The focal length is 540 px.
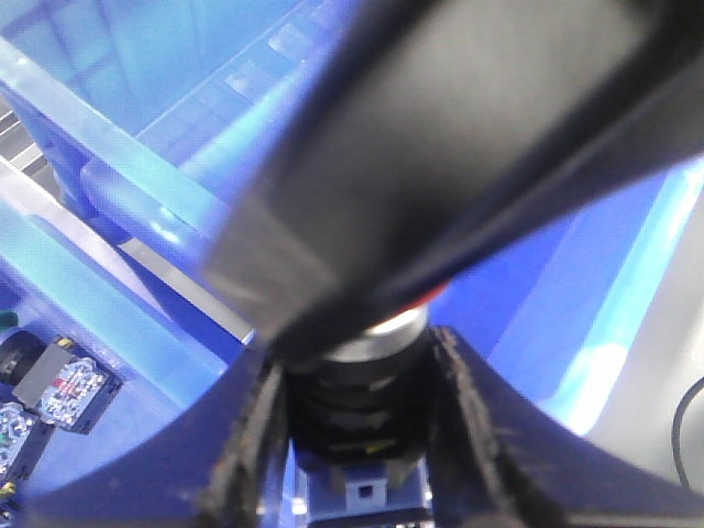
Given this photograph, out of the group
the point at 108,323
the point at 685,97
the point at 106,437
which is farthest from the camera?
the point at 106,437

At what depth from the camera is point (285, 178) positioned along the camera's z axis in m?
0.074

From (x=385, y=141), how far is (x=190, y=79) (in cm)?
38.7

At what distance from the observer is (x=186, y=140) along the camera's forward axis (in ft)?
1.344

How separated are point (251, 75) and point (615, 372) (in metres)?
0.361

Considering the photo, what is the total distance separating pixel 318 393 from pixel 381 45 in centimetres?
6.1

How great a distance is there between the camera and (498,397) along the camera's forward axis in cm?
8.3

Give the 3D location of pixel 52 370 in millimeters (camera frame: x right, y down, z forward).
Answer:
(-158, 69, 286)

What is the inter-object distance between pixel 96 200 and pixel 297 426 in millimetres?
178

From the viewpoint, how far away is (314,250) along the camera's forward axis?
0.076m

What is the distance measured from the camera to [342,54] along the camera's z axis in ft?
0.234

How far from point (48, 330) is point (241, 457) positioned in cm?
29.7

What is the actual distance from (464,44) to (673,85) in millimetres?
24

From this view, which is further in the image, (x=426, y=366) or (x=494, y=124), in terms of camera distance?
(x=426, y=366)

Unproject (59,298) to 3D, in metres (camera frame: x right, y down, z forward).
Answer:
(-0.099, 0.020, 0.184)

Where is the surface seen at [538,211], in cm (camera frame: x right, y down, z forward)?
(2.4, -0.4, 7.1)

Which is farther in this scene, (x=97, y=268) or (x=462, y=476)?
(x=97, y=268)

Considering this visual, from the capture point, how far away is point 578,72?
0.210 ft

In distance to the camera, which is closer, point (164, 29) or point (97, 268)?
point (97, 268)

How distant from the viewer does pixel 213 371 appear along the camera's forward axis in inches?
7.03

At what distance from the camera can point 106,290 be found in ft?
0.614

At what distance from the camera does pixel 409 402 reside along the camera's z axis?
10.2 centimetres

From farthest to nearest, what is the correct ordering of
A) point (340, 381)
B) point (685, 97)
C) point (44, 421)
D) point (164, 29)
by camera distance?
1. point (164, 29)
2. point (44, 421)
3. point (340, 381)
4. point (685, 97)
